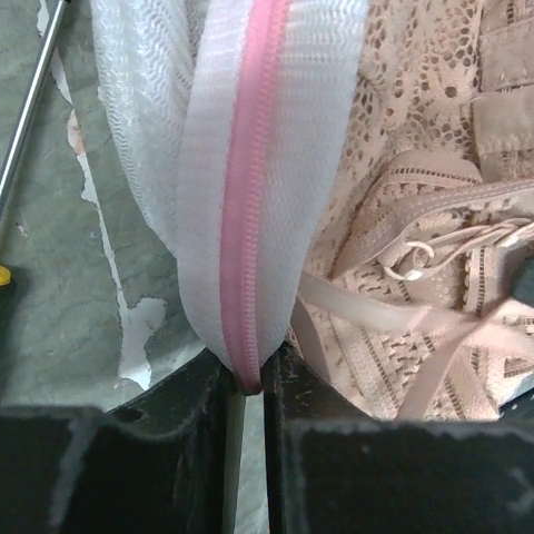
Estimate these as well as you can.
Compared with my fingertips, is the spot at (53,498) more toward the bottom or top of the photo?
bottom
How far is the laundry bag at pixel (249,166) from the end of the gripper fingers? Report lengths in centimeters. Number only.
7.4
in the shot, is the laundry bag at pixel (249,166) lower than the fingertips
no
